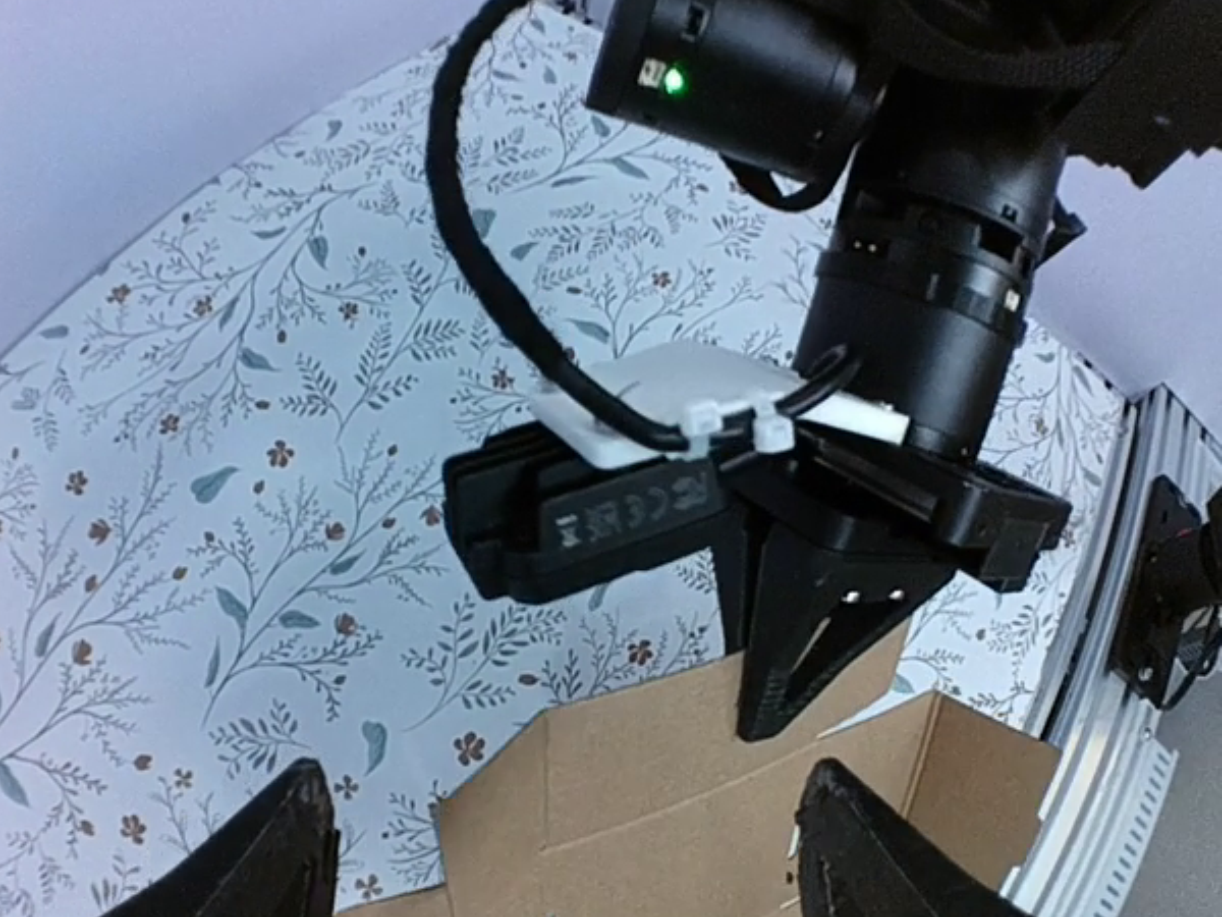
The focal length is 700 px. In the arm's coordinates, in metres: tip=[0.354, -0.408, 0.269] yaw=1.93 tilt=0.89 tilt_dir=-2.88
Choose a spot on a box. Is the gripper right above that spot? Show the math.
Box: at (626, 822)
Where the gripper would land: (532, 784)
Gap right in the picture ≈ 0.030 m
Gap up in the picture ≈ -0.013 m
Picture right, in the arm's axes = (cos(yaw), sin(yaw)) = (cos(1.93), sin(1.93)) = (-0.352, 0.936)
Picture up, in the arm's axes = (-sin(yaw), cos(yaw)) = (-0.936, -0.352)
Move = gap right * picture right + gap up * picture up = 0.030 * (-0.352, 0.936) + (-0.013) * (-0.936, -0.352) = (0.002, 0.033) m
Goal = tip + move = (0.354, -0.408) + (0.002, 0.033) = (0.356, -0.375) m
Length of the move = sqrt(0.002^2 + 0.033^2) = 0.033 m
Lined up (within 0.02 m)? 0.033 >= 0.02, so no
